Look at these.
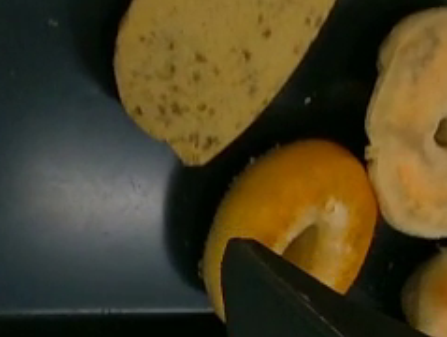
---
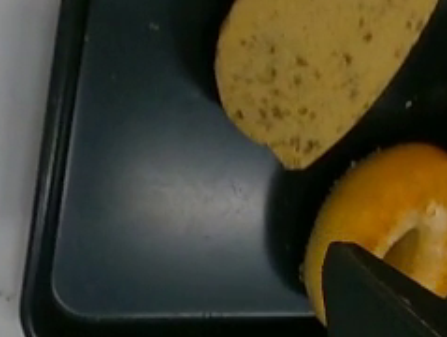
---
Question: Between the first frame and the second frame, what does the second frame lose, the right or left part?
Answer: right

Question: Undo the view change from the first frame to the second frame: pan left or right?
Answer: right

